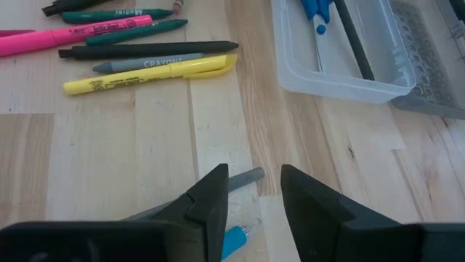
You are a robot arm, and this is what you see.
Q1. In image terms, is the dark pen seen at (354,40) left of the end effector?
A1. no

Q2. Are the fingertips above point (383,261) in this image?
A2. yes

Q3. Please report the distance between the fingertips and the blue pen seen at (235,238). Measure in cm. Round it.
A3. about 7 cm

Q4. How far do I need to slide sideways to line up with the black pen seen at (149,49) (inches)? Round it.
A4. 3 in left

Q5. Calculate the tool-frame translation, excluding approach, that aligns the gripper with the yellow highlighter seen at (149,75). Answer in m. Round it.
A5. 0.08 m left; 0.03 m up

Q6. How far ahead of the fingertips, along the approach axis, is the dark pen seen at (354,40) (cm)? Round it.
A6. about 18 cm

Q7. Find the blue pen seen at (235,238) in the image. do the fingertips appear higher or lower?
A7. higher

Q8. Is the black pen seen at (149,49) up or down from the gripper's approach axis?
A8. up

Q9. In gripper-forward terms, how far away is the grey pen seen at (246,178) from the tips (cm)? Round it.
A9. about 6 cm

